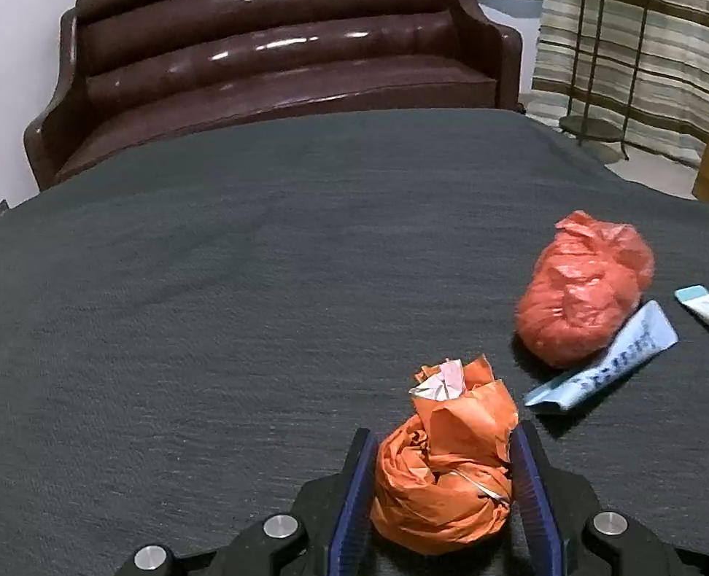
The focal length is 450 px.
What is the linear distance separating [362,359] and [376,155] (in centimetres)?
23.5

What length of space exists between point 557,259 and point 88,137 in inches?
73.05

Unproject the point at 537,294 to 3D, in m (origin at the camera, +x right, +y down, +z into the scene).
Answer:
(0.071, 0.002, 0.165)

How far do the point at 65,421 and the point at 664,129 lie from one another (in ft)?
7.035

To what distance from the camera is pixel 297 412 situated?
160 millimetres

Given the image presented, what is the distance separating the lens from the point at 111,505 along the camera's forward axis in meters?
0.134

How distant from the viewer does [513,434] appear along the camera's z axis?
0.103 meters

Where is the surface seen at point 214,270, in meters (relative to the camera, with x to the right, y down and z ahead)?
(-0.078, -0.010, 0.240)

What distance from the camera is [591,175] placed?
34.4 centimetres

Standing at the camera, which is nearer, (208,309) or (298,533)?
(298,533)

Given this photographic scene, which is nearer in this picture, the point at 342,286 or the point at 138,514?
the point at 138,514

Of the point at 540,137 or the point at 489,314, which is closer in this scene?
the point at 489,314

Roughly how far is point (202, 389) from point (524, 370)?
130 millimetres

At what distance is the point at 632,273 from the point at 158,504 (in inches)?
7.90

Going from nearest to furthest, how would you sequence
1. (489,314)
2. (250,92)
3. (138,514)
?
(138,514), (489,314), (250,92)

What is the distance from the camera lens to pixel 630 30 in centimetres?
135.8

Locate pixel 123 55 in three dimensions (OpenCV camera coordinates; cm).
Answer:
(-102.5, -98.2, 153.5)

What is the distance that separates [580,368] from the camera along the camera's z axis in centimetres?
15.4

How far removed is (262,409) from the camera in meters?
0.163

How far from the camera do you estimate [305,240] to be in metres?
0.253

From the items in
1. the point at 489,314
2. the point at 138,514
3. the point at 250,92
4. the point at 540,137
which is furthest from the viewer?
the point at 250,92

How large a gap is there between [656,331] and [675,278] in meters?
0.058

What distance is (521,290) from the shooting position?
7.91 inches
